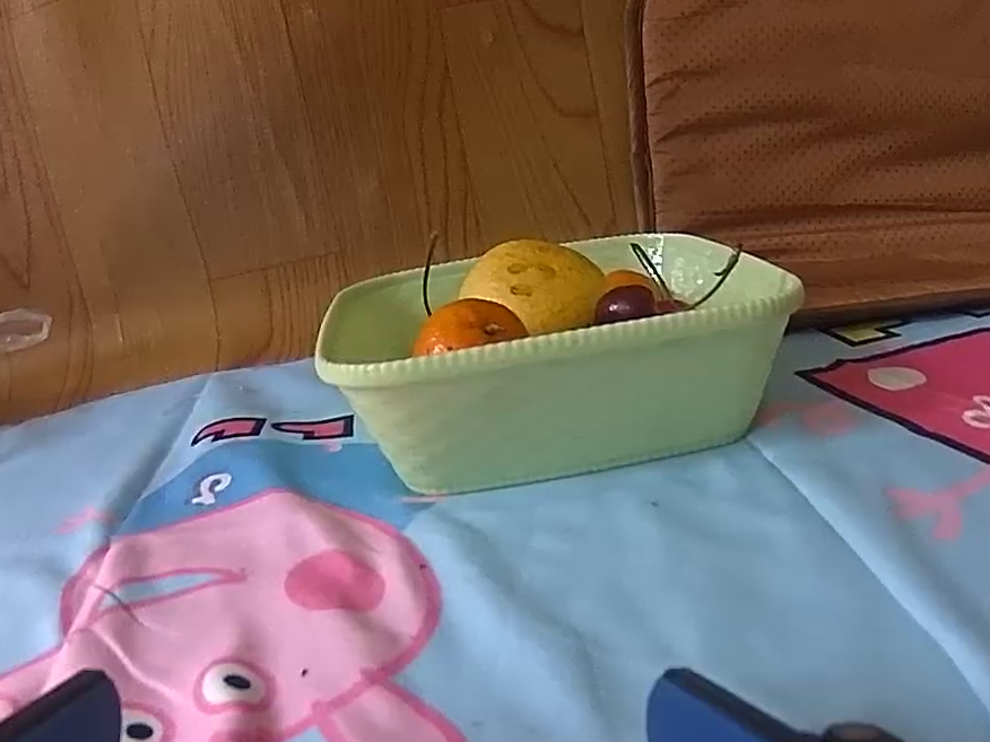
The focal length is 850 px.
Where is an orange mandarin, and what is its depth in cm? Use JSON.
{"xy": [466, 329], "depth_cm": 26.7}
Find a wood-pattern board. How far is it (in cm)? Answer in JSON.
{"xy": [172, 35], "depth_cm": 45.2}
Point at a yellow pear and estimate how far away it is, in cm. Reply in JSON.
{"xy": [533, 284], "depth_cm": 31.8}
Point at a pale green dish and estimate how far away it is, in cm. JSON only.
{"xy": [562, 374], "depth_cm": 25.7}
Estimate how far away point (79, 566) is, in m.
0.292
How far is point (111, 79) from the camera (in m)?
0.465
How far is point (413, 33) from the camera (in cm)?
45.7
